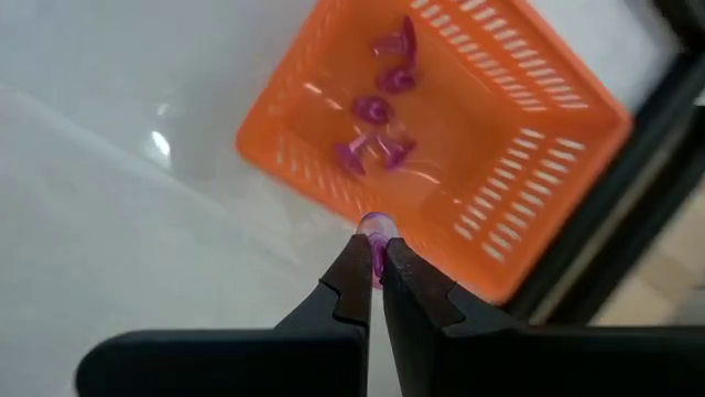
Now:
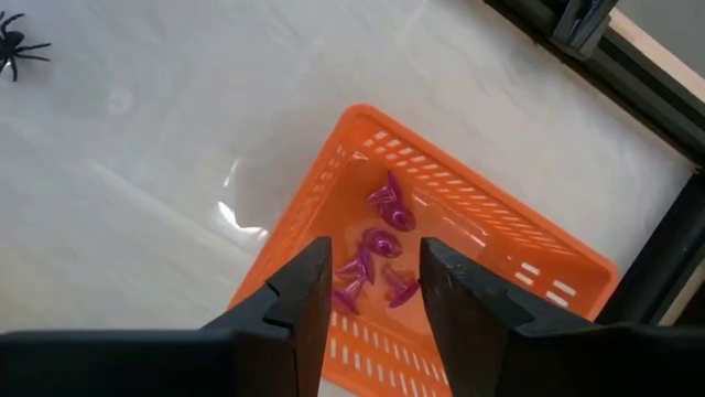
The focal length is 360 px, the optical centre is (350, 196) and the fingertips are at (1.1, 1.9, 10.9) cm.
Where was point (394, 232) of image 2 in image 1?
[390, 97]
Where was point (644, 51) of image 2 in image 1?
out of view
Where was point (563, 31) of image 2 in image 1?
out of view
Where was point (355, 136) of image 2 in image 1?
out of view
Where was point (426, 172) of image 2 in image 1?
[458, 16]
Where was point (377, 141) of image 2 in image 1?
out of view
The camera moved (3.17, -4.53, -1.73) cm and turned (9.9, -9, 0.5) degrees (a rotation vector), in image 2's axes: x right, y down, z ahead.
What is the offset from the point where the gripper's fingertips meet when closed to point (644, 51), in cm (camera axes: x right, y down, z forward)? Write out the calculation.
Match in image 1: out of view, so can't triangulate
Depth ~ 20.1 cm
Right of the camera ~ 16.7 cm
Down from the camera ~ -8.2 cm
Offset = (right, down, depth) - fingertips = (16.7, -8.2, 20.1) - (1.1, 1.9, 10.9) = (15.6, -10.1, 9.2) cm
Between the fingers? no
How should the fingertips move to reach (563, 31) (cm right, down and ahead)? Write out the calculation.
Match in image 1: out of view, so can't triangulate
Depth ~ 18.7 cm
Right of the camera ~ 11.3 cm
Down from the camera ~ -8.7 cm
Offset = (right, down, depth) - fingertips = (11.3, -8.7, 18.7) - (1.1, 1.9, 10.9) = (10.2, -10.6, 7.8) cm
Between the fingers? no
